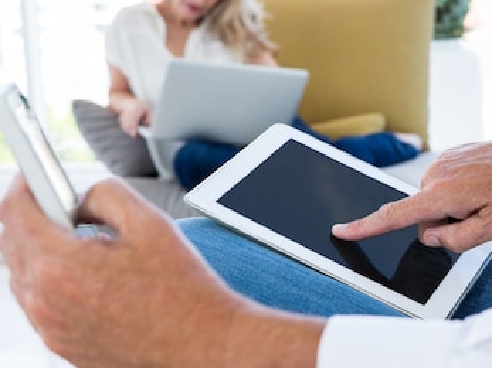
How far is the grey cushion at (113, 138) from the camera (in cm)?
284.2
